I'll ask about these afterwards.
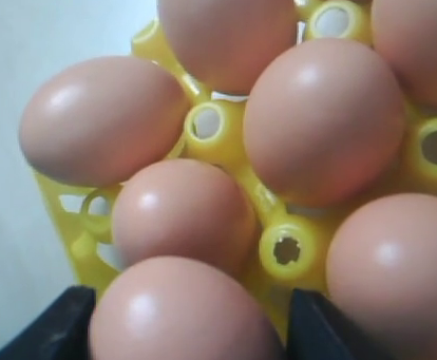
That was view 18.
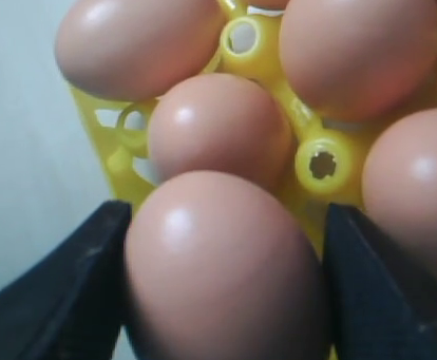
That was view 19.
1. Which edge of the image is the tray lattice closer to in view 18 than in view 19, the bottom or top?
bottom
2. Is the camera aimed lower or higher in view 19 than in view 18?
lower
